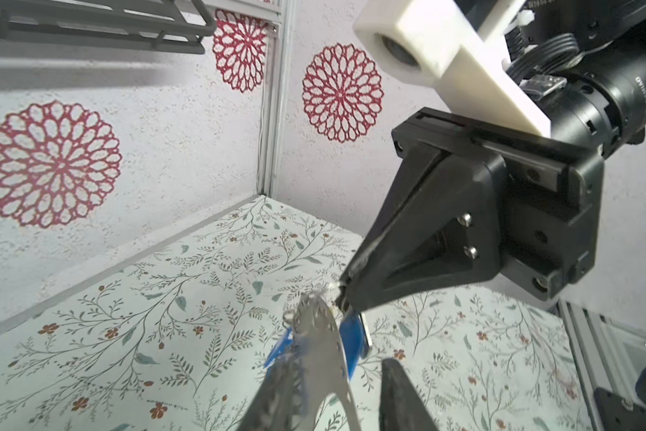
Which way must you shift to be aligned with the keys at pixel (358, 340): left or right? right
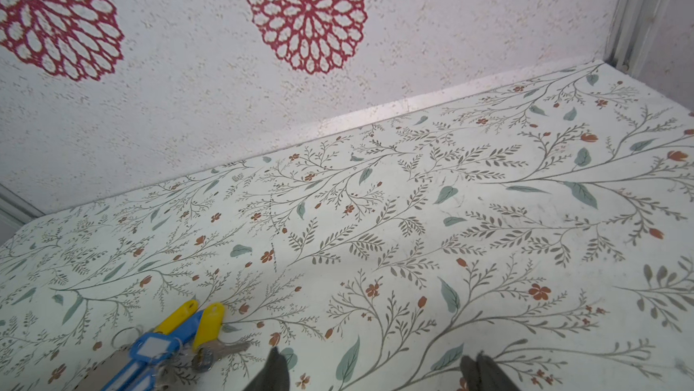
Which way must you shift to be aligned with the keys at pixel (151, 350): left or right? left
